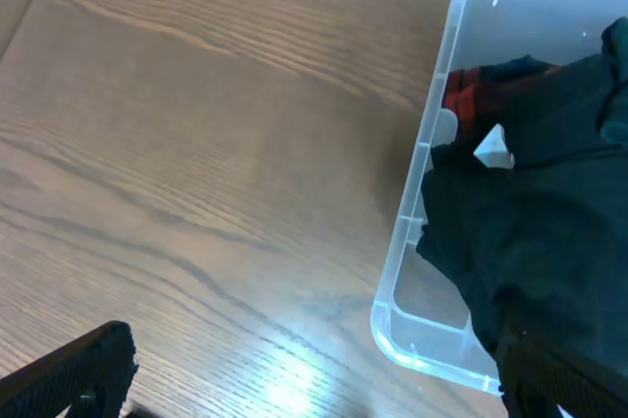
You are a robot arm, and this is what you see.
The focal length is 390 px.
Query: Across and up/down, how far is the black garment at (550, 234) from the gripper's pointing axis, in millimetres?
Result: 145 right / 43 down
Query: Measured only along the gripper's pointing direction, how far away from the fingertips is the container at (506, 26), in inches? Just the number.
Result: 10.1
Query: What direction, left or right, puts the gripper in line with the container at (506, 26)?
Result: right
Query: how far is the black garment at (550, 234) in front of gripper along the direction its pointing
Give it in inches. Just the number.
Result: 5.0
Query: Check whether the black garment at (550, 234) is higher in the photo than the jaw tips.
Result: yes
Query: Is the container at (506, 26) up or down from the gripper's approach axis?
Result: up
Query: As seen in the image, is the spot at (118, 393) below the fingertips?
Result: yes
